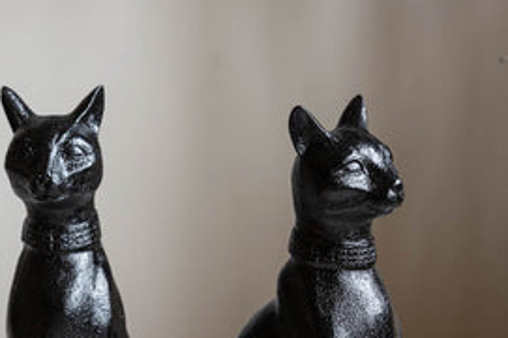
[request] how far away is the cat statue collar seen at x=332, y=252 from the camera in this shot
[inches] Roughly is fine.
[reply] Roughly 46 in.
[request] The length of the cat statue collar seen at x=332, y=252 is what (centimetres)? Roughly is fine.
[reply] Roughly 4 cm.
